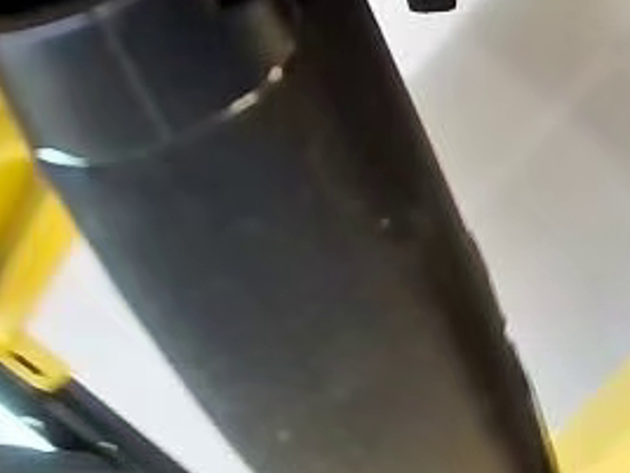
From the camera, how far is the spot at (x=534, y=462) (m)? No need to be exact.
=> 0.08 meters.
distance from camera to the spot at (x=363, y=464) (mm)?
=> 72 millimeters.
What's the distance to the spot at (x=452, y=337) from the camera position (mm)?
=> 63 millimeters.
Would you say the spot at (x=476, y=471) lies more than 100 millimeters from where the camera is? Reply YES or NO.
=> NO.
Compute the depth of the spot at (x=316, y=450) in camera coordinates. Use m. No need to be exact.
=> 0.07 meters.
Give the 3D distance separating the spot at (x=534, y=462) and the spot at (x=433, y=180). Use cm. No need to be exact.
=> 4 centimeters.
